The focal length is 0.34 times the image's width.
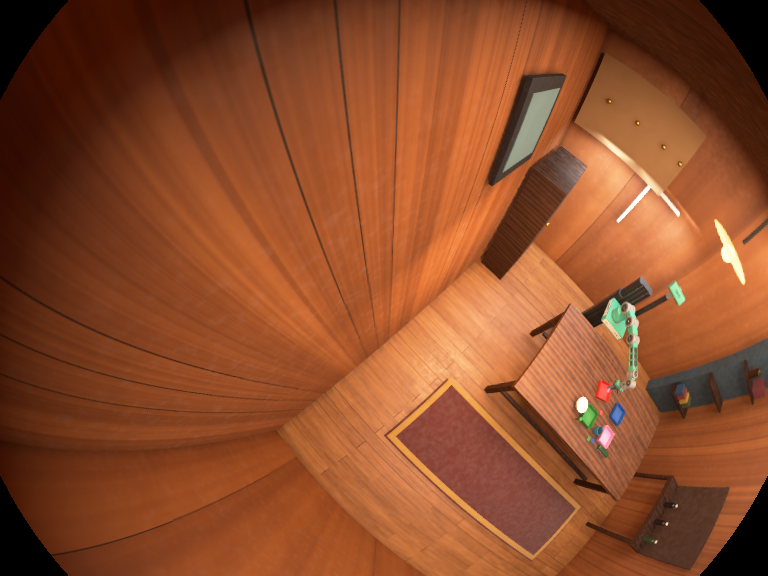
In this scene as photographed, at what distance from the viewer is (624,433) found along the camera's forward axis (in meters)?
1.368

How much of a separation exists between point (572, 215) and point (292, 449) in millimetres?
3978

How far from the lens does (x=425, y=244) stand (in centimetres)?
131.5

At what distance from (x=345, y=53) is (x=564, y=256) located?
3.480 metres

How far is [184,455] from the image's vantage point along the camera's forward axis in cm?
88.0

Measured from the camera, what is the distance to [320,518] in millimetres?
1440

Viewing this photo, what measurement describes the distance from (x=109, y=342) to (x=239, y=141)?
0.521 metres

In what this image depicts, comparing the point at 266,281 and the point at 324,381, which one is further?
the point at 324,381

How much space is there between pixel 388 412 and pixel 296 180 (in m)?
2.334

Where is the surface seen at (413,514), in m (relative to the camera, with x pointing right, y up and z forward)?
(0.292, -2.241, 1.841)

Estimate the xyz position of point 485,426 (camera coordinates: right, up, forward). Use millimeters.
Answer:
(1021, -1393, 2194)

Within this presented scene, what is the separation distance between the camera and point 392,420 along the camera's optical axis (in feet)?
7.464

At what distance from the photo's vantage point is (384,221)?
86.2 cm

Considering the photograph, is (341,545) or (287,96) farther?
(341,545)

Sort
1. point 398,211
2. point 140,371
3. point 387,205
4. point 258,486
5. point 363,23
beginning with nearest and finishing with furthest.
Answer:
point 363,23 → point 140,371 → point 387,205 → point 398,211 → point 258,486

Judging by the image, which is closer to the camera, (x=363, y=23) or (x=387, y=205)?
(x=363, y=23)

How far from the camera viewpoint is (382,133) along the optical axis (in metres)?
0.541

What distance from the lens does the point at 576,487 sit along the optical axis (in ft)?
5.808

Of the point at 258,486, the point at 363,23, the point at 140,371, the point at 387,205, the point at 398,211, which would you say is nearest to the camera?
the point at 363,23

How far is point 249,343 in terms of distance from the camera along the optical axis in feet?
2.597

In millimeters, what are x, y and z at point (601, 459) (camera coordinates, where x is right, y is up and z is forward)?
(1903, -1501, 1308)

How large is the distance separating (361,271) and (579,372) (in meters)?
2.024

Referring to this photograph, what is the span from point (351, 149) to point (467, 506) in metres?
2.966
